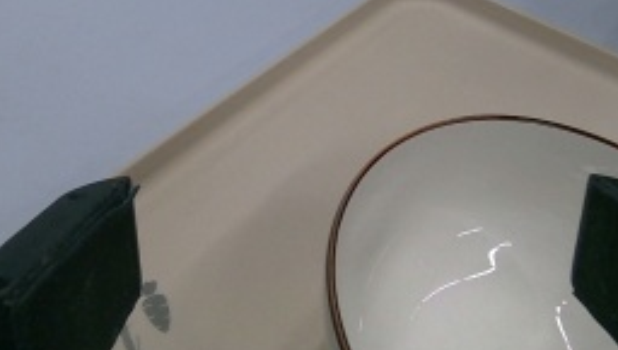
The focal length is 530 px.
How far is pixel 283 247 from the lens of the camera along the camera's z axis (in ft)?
0.660

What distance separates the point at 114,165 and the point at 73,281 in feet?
0.524

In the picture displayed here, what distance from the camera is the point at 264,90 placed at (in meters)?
0.250

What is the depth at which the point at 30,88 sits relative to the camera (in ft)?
0.804

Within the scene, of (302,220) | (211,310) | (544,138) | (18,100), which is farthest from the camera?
(18,100)

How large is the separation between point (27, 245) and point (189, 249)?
0.128 m

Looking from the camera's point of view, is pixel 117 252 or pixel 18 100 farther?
pixel 18 100

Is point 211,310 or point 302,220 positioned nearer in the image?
point 211,310

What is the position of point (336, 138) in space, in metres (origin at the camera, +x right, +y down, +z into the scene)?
(0.012, -0.017, 0.240)

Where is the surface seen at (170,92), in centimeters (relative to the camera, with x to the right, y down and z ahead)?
(-6.8, -4.0, 25.3)

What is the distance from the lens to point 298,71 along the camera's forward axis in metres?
0.265

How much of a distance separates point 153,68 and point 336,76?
9.3cm

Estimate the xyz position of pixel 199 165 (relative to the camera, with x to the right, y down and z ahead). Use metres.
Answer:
(-0.047, -0.004, 0.222)

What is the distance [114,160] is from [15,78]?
0.248 feet

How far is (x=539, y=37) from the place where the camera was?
0.987 ft

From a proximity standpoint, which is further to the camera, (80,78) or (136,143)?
(80,78)

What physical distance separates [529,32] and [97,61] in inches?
9.41

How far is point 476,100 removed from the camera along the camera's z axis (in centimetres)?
26.9

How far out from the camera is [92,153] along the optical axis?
0.224 meters

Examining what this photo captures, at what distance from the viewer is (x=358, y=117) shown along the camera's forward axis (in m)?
0.251

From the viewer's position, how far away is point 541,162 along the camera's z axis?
6.44 inches

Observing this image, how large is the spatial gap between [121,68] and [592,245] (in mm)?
231

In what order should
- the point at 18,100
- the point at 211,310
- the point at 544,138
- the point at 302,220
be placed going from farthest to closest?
the point at 18,100
the point at 302,220
the point at 211,310
the point at 544,138
